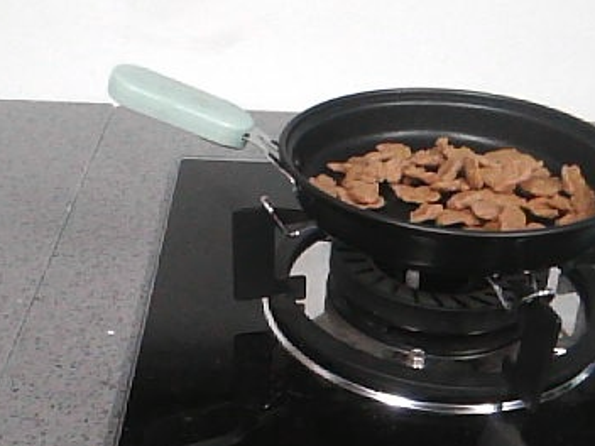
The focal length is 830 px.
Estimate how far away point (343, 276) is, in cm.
40.2
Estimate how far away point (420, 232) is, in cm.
32.6
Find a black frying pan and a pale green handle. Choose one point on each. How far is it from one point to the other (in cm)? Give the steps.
Black frying pan: at (342, 127), depth ≈ 44.3 cm
Pale green handle: at (180, 105), depth ≈ 36.1 cm
Difference across the image ≈ 7.5 cm
Depth difference = 44.3 - 36.1 = 8.2 cm
Distance = sqrt(difference across the image^2 + depth difference^2) = sqrt(7.5^2 + 8.2^2) = 11.1 cm
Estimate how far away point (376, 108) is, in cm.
45.2
